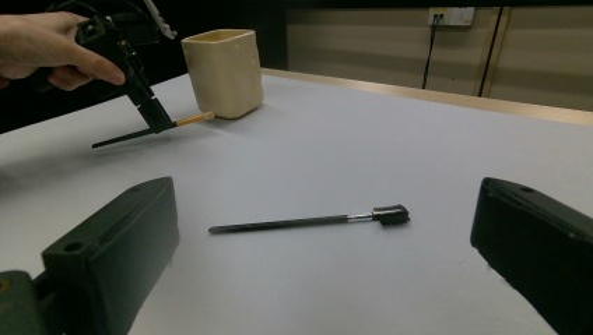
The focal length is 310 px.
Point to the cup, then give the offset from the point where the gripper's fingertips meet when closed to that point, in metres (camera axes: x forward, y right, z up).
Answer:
(223, 69), offset (0.285, -0.104, 0.135)

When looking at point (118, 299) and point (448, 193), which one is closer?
point (118, 299)

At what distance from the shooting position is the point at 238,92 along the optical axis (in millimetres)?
423

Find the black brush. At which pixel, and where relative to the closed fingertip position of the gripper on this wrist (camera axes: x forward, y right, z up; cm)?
(308, 222), offset (13.7, 0.1, -3.9)

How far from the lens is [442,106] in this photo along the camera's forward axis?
419mm

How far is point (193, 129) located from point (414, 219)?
1.044 feet

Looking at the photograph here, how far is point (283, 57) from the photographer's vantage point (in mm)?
1428

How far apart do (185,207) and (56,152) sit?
0.256 metres

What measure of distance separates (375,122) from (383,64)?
1245mm

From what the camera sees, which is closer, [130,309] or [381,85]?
[130,309]

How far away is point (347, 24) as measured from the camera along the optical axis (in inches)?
59.32

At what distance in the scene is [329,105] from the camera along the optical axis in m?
0.456

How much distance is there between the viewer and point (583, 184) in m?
0.258

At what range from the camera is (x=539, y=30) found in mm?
1135

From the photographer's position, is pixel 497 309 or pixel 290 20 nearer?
pixel 497 309

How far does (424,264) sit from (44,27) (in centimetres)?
40.9

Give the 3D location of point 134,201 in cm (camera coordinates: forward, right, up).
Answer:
(7.3, -3.9, -0.8)

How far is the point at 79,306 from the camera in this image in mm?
56

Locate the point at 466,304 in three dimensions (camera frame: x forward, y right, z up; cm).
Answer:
(18.0, 10.2, -8.3)
